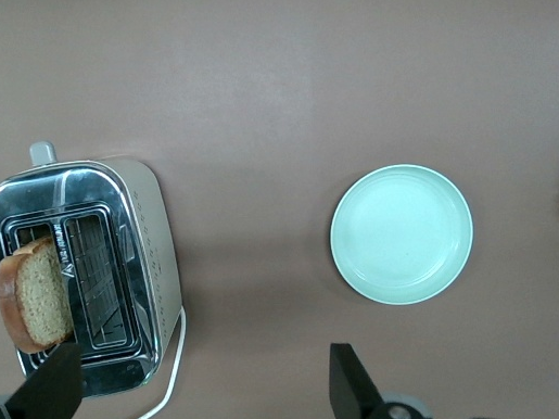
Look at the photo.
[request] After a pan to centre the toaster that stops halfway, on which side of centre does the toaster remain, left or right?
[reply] left
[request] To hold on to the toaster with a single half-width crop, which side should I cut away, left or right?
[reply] right
